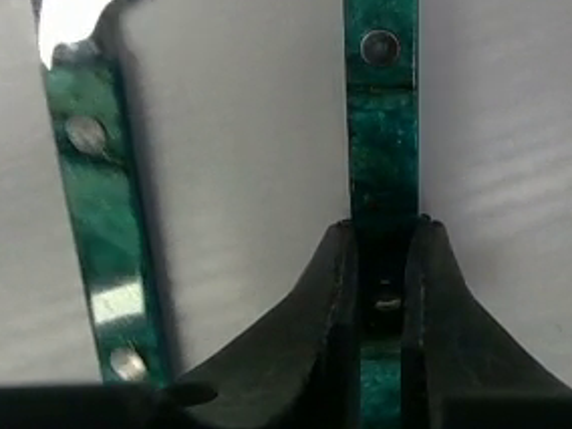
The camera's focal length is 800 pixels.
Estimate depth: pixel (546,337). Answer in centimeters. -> 16.5 centimeters.
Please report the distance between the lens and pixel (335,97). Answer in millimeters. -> 148 millimeters.
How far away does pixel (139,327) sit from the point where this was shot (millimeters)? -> 162 millimeters.
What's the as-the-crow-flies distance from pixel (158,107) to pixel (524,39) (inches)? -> 2.7 inches.
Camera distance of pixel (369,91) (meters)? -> 0.130 meters.
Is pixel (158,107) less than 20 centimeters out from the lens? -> Yes.
